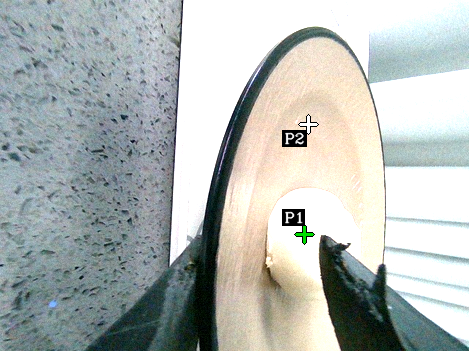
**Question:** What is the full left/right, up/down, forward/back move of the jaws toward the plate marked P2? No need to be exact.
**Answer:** Right 0.03 meters, up 0.01 meters and forward 0.08 meters.

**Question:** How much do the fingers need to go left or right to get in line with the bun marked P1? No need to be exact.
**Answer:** Right 0.02 meters.

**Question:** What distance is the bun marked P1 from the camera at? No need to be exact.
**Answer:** 0.13 meters.

